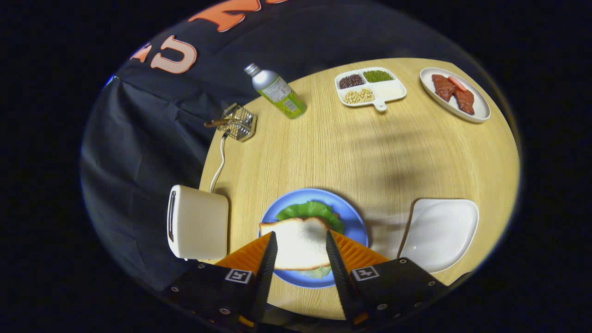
how far away is the cream toaster seen at column 199, row 222 from the camera in this shot
Reply in plain English.
The estimated depth of the cream toaster seen at column 199, row 222 from the camera is 29.1 cm.

does the round wooden table seen at column 370, row 152 exceed 40 cm in distance from the camera
Write 1 for yes and 0 for no.
0

At what distance from the camera does the blue plate seen at column 356, row 226 appear? Reply in plain English.
Measured from the camera, the blue plate seen at column 356, row 226 is 19.6 cm away.

How far away does the metal bottle seen at column 277, row 92 sit from the point where this was shot? Reply in plain English.
The depth of the metal bottle seen at column 277, row 92 is 28.1 cm.

Give me the depth of the spot at pixel column 377, row 197. Reply in plain English.
The spot at pixel column 377, row 197 is at a depth of 21.4 cm.

